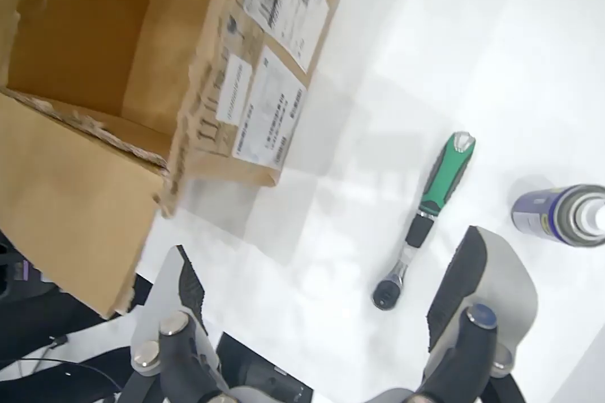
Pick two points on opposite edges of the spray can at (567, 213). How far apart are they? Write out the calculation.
Physical span ~ 4.0 cm
Endpoints: (566, 245), (569, 187)
Apparent span = sqrt((569 - 566)**2 + (245 - 187)**2) = 58 px
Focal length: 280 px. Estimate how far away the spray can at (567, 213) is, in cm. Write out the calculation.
Distance from the camera = focal length * physical span / apparent span = 280 * 4.0 / 58 = 19.3 cm
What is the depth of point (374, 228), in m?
0.316
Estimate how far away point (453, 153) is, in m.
0.257
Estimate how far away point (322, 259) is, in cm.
34.1
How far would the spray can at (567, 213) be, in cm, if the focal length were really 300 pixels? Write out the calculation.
Distance from the camera = focal length * physical span / apparent span = 300 * 4.0 / 58 = 20.7 cm
